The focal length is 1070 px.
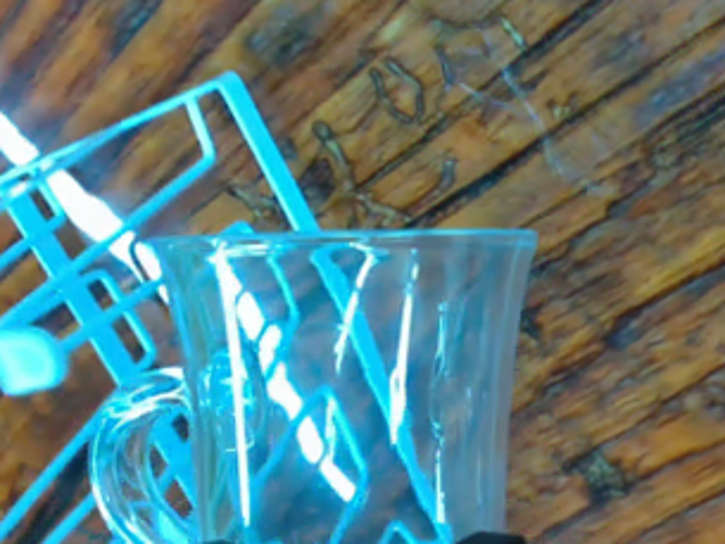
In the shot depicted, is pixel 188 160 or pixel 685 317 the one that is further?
pixel 188 160

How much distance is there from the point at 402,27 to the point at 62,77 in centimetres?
15.4

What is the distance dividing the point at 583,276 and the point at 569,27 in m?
0.10

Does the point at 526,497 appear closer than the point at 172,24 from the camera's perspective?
No

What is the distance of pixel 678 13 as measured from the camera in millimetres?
355

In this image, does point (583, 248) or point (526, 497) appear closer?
point (583, 248)

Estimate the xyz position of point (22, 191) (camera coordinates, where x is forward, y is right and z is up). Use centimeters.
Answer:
(48.5, -15.3, 3.6)

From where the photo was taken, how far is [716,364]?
409mm

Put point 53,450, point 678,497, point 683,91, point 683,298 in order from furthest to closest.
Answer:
point 53,450
point 678,497
point 683,298
point 683,91

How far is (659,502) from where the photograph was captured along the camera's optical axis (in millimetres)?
448

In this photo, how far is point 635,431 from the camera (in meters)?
0.44

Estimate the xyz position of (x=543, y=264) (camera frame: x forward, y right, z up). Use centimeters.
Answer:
(41.5, 7.0, 0.3)

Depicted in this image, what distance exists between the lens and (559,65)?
1.237 feet

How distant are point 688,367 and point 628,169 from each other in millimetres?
84

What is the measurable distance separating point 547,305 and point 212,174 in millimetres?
149

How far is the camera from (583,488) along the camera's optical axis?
1.505 ft

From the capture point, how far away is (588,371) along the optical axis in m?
0.43

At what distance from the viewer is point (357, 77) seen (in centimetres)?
40.6

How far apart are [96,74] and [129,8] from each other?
35mm

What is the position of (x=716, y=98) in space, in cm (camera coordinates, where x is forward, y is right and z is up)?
(36.4, 11.9, 5.8)

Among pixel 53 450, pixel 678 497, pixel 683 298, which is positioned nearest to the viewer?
pixel 683 298

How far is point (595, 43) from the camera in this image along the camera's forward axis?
0.37 metres

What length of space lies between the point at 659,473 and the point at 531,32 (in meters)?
0.19
